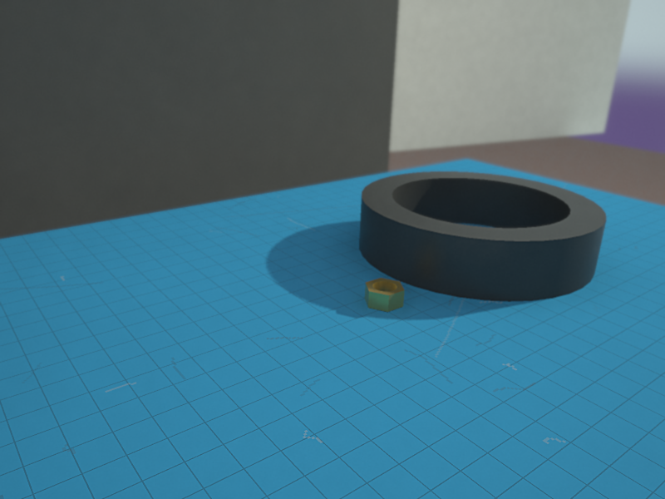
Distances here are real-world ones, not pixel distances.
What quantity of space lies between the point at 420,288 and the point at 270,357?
0.073m

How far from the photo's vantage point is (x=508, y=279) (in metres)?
0.204

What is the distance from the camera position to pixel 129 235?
0.261 m

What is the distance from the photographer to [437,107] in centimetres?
415.3

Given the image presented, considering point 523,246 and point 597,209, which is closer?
point 523,246

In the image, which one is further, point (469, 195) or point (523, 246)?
point (469, 195)

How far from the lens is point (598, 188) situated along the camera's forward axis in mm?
3266

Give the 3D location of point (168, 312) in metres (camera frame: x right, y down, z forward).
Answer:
(-0.057, 0.022, 0.193)

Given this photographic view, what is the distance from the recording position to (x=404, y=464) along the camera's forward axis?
12.8cm

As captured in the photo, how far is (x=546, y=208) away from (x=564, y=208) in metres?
0.015

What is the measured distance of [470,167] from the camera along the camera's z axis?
0.410 m

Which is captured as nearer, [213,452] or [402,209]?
[213,452]

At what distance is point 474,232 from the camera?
20.6 centimetres

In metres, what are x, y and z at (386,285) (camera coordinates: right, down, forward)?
(0.020, 0.013, 0.206)

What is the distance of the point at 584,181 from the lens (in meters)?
3.405

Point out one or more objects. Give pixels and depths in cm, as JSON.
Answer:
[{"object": "nut", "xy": [383, 298], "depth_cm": 19.5}]

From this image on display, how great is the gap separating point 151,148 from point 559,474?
1.094 ft

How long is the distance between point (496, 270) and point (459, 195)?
0.089 m
